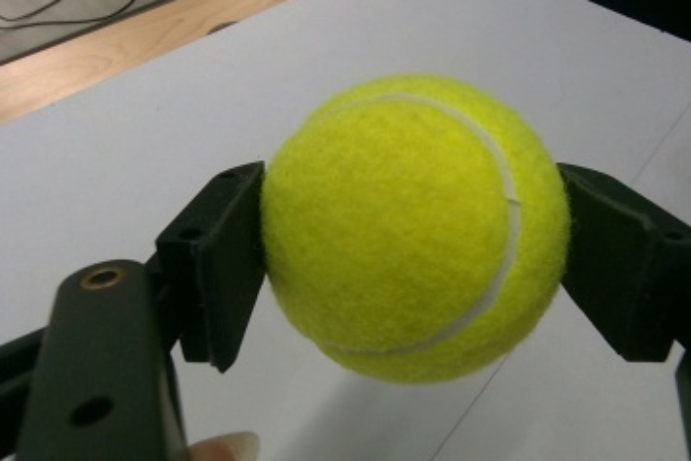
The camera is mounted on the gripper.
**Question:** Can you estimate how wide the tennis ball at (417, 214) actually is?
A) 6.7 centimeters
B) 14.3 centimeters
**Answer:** A

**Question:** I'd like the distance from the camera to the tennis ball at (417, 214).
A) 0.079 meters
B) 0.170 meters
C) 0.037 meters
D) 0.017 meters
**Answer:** A

